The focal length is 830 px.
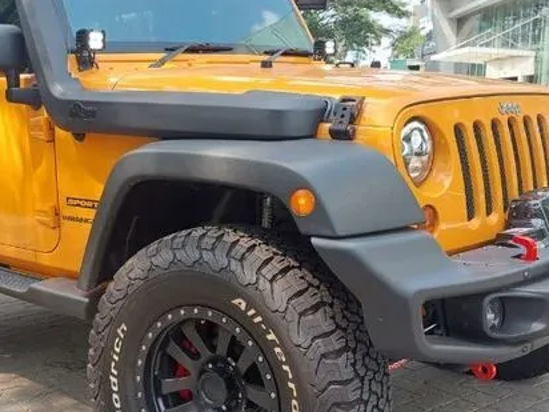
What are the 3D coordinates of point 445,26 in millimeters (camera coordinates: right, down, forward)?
(10524, -11133, 52452)

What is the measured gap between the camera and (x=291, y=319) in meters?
2.38

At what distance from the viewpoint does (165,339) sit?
2741mm

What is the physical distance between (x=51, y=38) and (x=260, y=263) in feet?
4.53

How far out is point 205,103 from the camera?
2661 mm

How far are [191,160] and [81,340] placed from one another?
2.54m

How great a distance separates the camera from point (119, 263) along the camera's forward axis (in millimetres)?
3081

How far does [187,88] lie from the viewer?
2.87 meters

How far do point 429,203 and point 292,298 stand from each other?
56 centimetres

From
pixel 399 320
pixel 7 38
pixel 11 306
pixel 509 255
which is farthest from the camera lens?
pixel 11 306

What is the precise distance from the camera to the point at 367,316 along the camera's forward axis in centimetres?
229

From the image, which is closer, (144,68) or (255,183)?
(255,183)

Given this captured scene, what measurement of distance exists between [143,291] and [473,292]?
1030mm

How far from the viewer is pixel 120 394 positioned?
2774 millimetres

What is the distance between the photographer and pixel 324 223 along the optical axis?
7.50ft

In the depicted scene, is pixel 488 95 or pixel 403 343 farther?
pixel 488 95

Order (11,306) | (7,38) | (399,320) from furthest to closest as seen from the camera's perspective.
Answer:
(11,306)
(7,38)
(399,320)

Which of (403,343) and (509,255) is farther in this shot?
(509,255)

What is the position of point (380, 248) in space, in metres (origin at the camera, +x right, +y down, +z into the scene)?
(0.29, 0.12, 2.31)

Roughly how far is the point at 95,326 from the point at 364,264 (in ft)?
3.52

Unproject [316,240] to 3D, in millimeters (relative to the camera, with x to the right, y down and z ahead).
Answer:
(115, 96, 2313)

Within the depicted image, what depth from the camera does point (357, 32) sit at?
103ft

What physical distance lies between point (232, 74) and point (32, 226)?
1124mm
